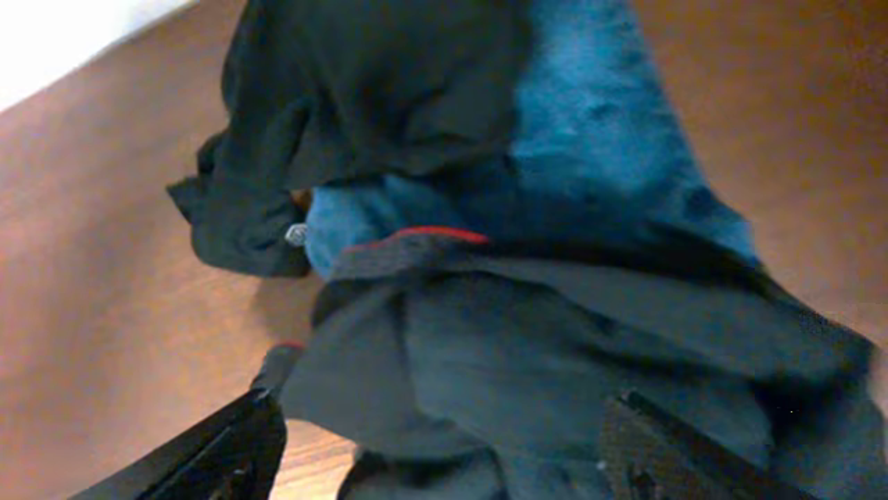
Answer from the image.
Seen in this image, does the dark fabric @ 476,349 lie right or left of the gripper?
Right.
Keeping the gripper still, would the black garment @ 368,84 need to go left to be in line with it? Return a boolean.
False
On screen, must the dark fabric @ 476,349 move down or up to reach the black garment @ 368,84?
Up.
